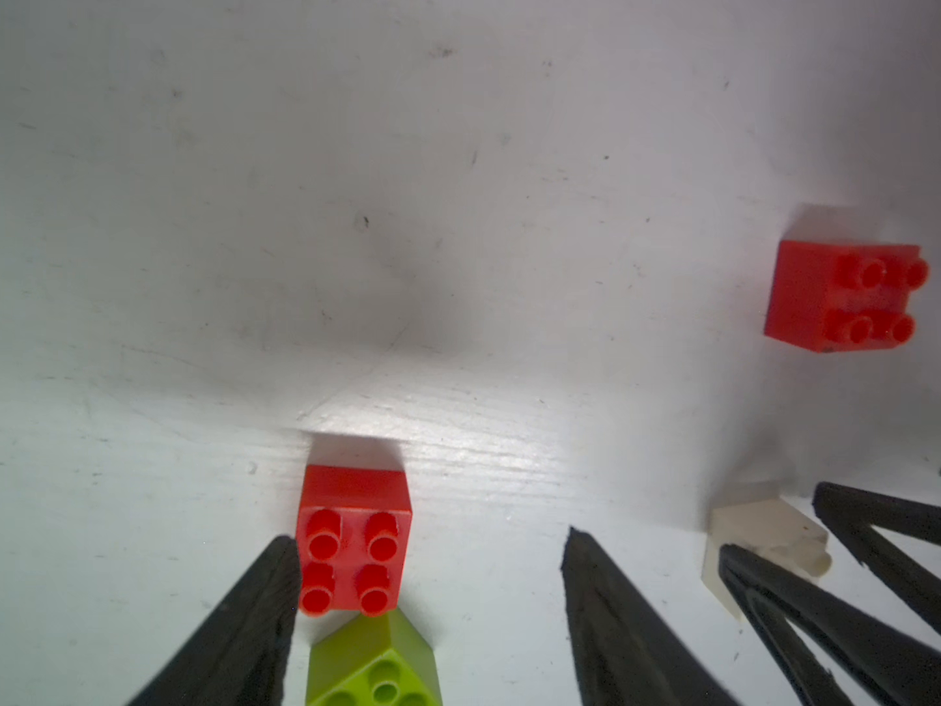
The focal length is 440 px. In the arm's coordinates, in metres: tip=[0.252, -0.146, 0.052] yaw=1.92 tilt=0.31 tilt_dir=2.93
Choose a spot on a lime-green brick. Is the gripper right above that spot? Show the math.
Lime-green brick: pixel (375, 665)
Spot straight below the gripper: (410, 445)
Offset right in the image ≈ -0.013 m
Offset up in the image ≈ -0.060 m
Image right, in the arm's axes = (cos(yaw), sin(yaw)) = (cos(1.92), sin(1.92)) = (-0.342, 0.940)
Image up, in the arm's axes = (-sin(yaw), cos(yaw)) = (-0.940, -0.342)
Move = offset right * image right + offset up * image up = -0.013 * (-0.342, 0.940) + (-0.060) * (-0.940, -0.342) = (0.061, 0.008) m
New position = tip + move = (0.252, -0.146) + (0.061, 0.008) = (0.313, -0.138) m
Length of the move = sqrt(0.061^2 + 0.008^2) = 0.062 m
Lined up (within 0.02 m)? 0.062 >= 0.02, so no
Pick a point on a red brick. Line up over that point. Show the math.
Red brick: pixel (355, 538)
Spot straight below the gripper: (410, 445)
Offset right in the image ≈ -0.018 m
Offset up in the image ≈ -0.016 m
Image right, in the arm's axes = (cos(yaw), sin(yaw)) = (cos(1.92), sin(1.92)) = (-0.342, 0.940)
Image up, in the arm's axes = (-sin(yaw), cos(yaw)) = (-0.940, -0.342)
Move = offset right * image right + offset up * image up = -0.018 * (-0.342, 0.940) + (-0.016) * (-0.940, -0.342) = (0.021, -0.011) m
New position = tip + move = (0.252, -0.146) + (0.021, -0.011) = (0.273, -0.157) m
Length of the move = sqrt(0.021^2 + (-0.011)^2) = 0.024 m
Lined up already (within 0.02 m)? 0.024 >= 0.02, so no
